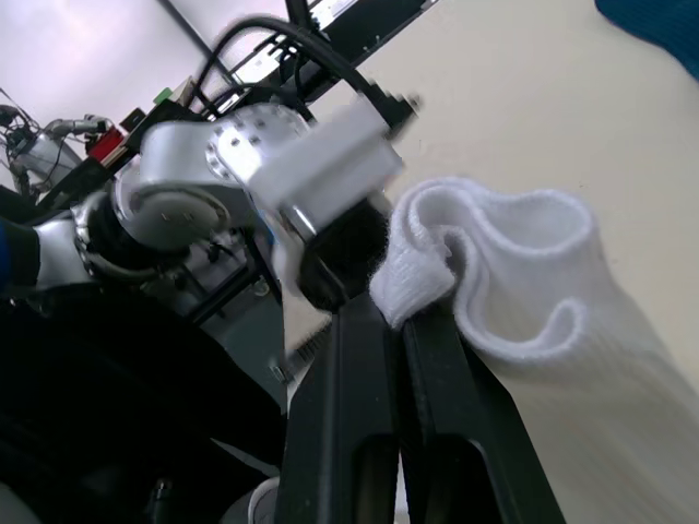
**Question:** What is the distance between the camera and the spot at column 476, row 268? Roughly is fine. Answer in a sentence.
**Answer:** I'd estimate 8 centimetres.

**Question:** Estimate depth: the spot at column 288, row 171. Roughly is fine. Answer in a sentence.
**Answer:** The spot at column 288, row 171 sits about 14 centimetres away.

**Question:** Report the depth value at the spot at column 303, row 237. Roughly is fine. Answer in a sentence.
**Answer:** The camera is 14 centimetres from the spot at column 303, row 237.

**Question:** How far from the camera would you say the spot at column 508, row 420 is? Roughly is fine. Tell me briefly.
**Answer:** Depth: 6 centimetres.

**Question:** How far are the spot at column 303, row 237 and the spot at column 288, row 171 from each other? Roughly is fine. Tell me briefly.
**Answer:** About 2 centimetres.

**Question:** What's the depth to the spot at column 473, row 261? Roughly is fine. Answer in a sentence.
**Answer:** I'd say 8 centimetres.

